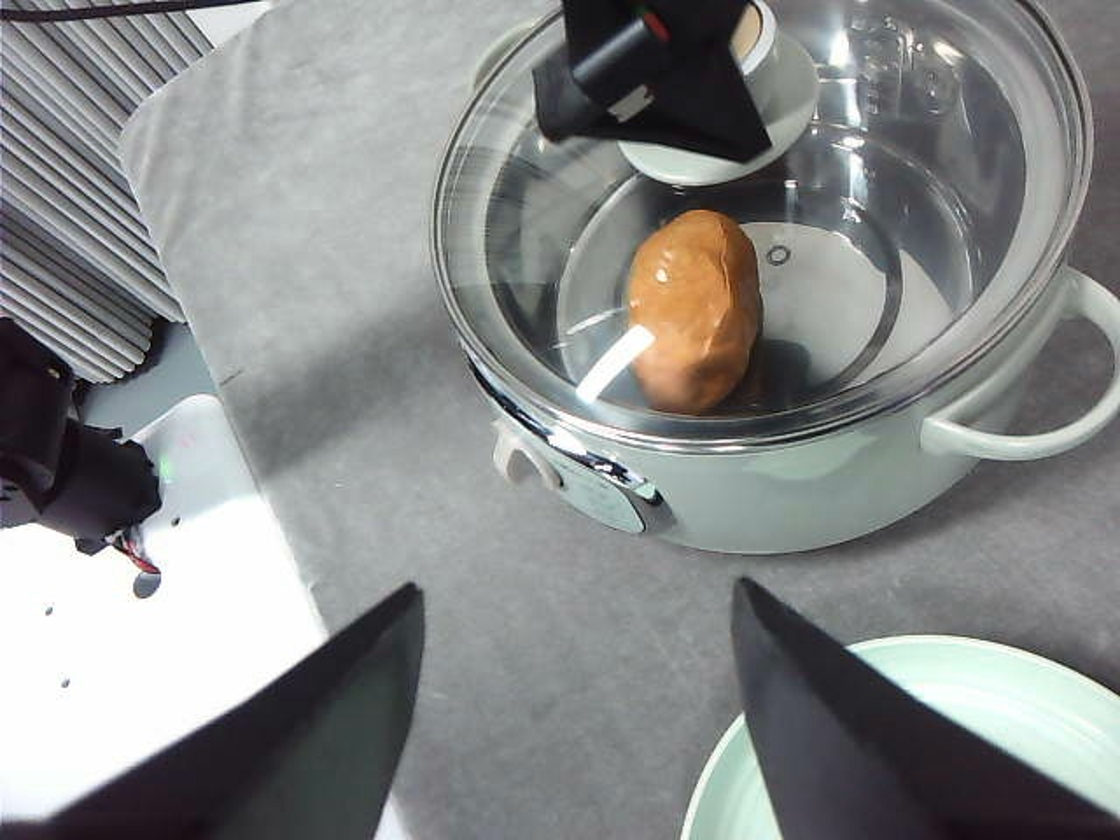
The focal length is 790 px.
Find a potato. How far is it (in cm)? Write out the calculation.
Pixel: (693, 272)
Edges: (629, 312), (760, 312)
Span in the image = 760 - 629 = 131 px
Real span ≈ 5.8 cm
Depth = focal length * real span / span in the image = 790 * 5.8 / 131 = 35.0 cm
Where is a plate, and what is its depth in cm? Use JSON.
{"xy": [1017, 699], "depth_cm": 30.8}
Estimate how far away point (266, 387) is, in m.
0.505
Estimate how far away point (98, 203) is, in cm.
138.4
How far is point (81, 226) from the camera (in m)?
1.392
